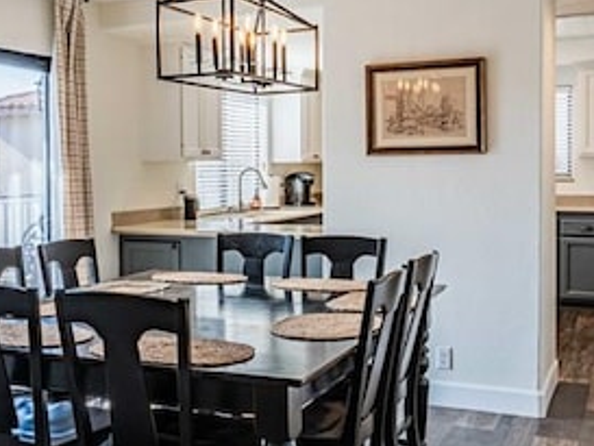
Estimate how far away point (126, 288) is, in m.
3.699
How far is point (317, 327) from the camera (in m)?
2.881
